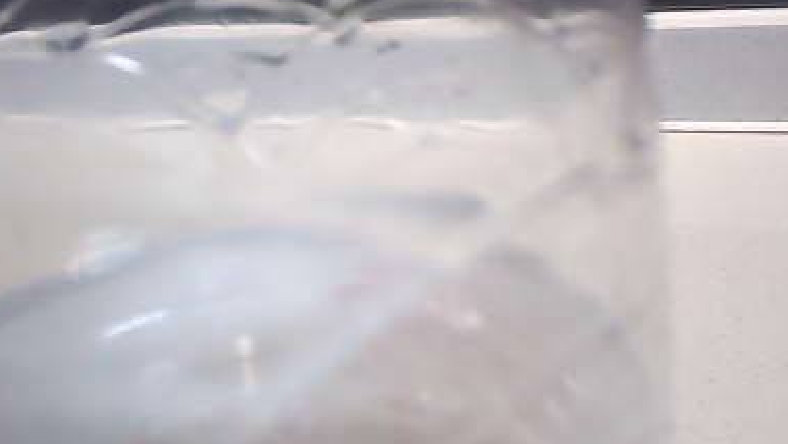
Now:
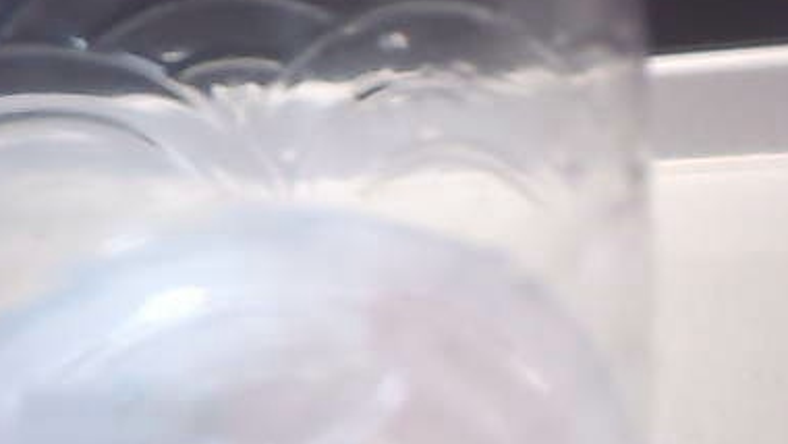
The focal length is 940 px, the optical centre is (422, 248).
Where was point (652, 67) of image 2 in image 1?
out of view
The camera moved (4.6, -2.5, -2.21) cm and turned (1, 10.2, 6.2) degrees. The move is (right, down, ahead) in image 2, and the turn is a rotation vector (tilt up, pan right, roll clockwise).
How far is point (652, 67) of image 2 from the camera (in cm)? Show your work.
In image 1: out of view, so can't triangulate
Depth by eye ≈ 47.6 cm
